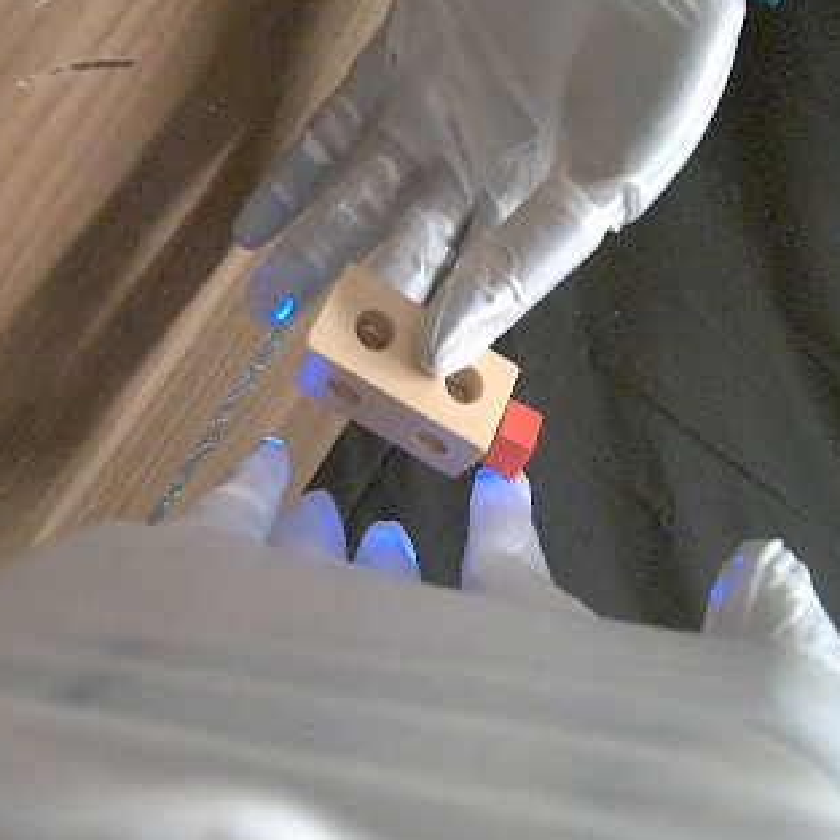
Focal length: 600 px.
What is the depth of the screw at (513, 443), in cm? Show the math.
Real span ≈ 2.1 cm
Edge pixels: (501, 472), (529, 409)
Apparent span = sqrt((529 - 501)^2 + (472 - 409)^2) = 69 px
Distance from the camera = focal length * real span / apparent span = 600 * 2.1 / 69 = 18.3 cm
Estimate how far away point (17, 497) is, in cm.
23.4
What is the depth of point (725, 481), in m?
0.648
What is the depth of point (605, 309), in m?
0.665
